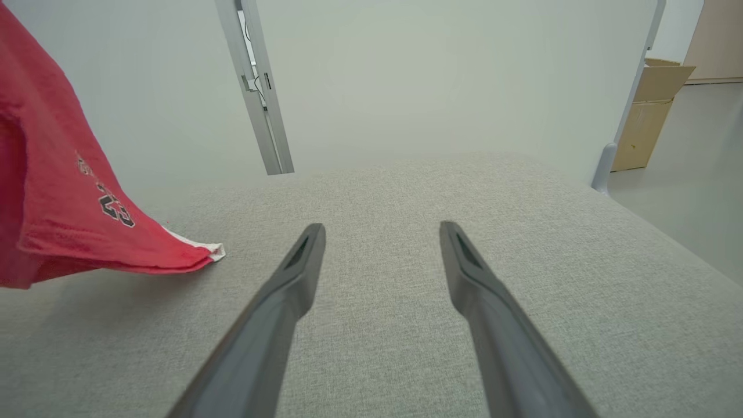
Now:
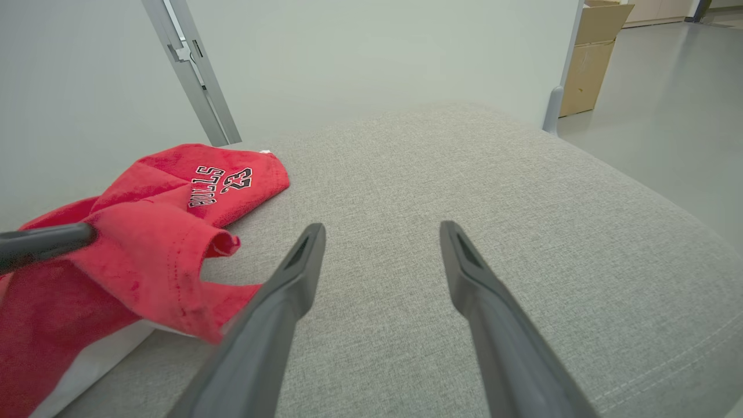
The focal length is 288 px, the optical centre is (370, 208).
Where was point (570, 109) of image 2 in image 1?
[621, 165]
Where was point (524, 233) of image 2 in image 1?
[587, 312]
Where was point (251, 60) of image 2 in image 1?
[313, 94]
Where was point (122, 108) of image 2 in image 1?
[192, 126]
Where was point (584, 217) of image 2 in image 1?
[651, 302]
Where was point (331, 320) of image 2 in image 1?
[385, 378]
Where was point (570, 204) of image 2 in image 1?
[636, 285]
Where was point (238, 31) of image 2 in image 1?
[306, 69]
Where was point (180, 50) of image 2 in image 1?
[251, 80]
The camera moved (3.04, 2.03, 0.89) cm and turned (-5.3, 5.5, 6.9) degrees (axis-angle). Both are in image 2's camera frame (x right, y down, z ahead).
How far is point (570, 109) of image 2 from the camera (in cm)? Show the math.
Same point in image 1: (621, 165)
Lens distortion: small
Corrected for the turn = (621, 165) rotated by (5.3, -5.5, -6.9) degrees = (573, 115)
Parallax in y = 115 - 109 = 6 px, too small to triangulate
Depth by eye ≈ 133.6 cm
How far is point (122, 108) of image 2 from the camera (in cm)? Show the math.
Same point in image 1: (192, 126)
Lens distortion: too large to triangulate
Depth by eye ≈ 64.4 cm
